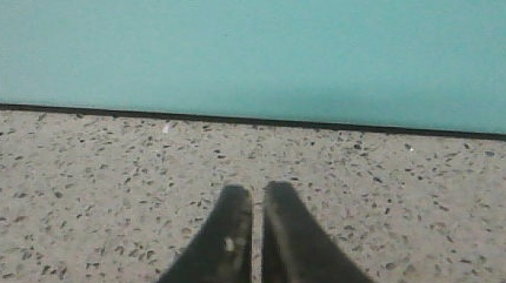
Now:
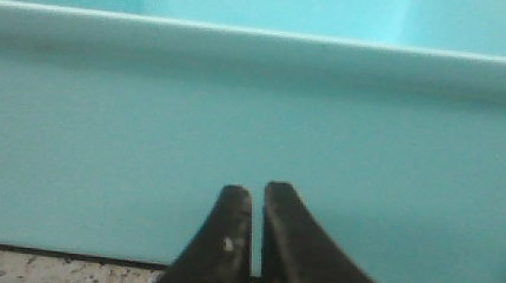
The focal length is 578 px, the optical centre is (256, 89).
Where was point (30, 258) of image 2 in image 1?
[41, 117]
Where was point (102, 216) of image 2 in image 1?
[109, 67]
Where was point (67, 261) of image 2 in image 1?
[79, 116]
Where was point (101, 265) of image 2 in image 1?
[115, 120]
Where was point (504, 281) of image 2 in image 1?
out of view
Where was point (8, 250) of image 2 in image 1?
[19, 111]
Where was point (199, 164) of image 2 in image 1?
[205, 1]
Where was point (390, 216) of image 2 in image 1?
[418, 43]
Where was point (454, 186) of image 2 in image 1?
[492, 0]
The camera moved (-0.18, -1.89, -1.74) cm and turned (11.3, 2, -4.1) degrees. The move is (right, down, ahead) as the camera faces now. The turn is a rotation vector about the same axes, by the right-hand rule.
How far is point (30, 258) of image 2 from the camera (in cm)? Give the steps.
Match in image 1: (41, 117)
Lens distortion: small
Without the rotation = (41, 117) rotated by (-11.3, -2, 4.1) degrees = (6, 218)
Shift in y = 218 - 258 = -40 px
Pixels from centre = 218 - 89 = 129 px
Depth = (focal length * move down - pixels from centre * move ahead) / shift = (578 * (-1.89) - 129 * (-1.74)) / (-40) = (-1092.42 - (-224.46)) / (-40) = -867.96 / (-40) = 21.7 cm
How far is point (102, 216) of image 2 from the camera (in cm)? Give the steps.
Match in image 1: (109, 67)
Lens distortion: small
Without the rotation = (109, 67) rotated by (-11.3, -2, 4.1) degrees = (83, 171)
Shift in y = 171 - 216 = -45 px
Pixels from centre = 171 - 89 = 82 px
Depth = (focal length * move down - pixels from centre * move ahead) / shift = (578 * (-1.89) - 82 * (-1.74)) / (-45) = (-1092.42 - (-142.68)) / (-45) = -949.74 / (-45) = 21.1 cm
